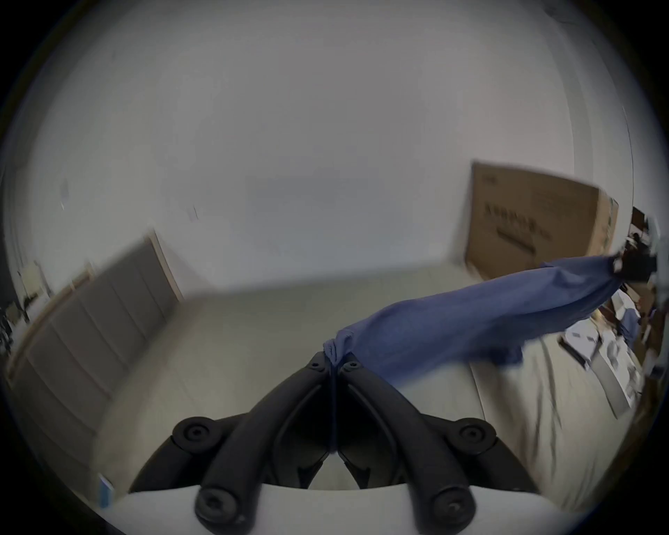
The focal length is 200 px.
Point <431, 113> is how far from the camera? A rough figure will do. around 576 mm
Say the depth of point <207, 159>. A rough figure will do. around 595 mm
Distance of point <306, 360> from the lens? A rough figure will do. around 466 mm
